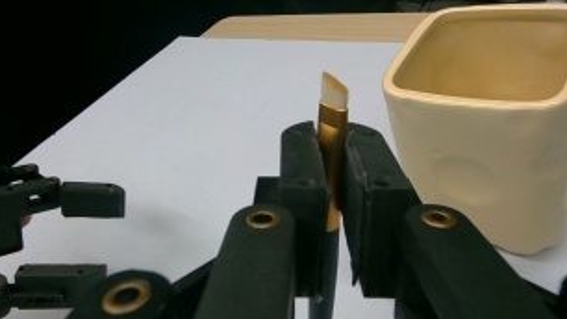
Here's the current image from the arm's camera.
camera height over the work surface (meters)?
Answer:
0.225
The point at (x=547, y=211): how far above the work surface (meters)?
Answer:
0.043
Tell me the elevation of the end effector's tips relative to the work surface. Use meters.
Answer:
0.150
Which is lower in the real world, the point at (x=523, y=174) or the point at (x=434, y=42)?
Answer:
point at (x=523, y=174)
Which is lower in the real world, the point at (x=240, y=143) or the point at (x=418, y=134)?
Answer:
point at (x=240, y=143)
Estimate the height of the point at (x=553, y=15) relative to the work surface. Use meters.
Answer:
0.107
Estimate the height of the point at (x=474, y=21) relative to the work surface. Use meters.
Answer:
0.104
